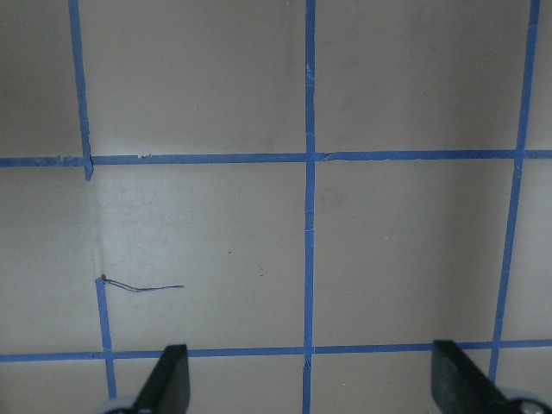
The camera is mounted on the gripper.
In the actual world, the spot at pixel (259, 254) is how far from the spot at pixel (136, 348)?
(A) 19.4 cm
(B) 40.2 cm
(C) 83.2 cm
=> A
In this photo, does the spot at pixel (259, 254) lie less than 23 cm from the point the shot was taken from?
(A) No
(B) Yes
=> A
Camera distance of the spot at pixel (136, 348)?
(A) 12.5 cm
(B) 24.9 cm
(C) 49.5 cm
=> C
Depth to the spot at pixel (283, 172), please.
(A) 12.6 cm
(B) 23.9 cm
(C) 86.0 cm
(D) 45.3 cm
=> D
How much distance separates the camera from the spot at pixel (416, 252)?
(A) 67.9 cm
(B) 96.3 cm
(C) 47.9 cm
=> C
